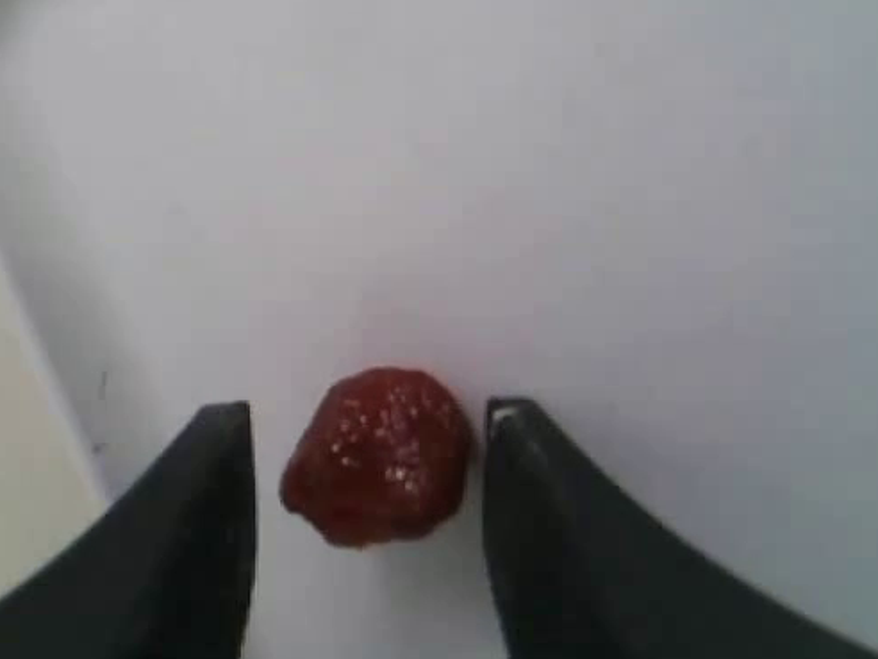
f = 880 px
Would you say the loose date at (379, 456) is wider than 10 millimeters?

yes

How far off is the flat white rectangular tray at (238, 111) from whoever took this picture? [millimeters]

about 130 millimeters

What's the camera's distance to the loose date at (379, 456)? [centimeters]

about 12.2 centimeters

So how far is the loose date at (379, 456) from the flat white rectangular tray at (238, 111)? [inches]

about 2.1 inches

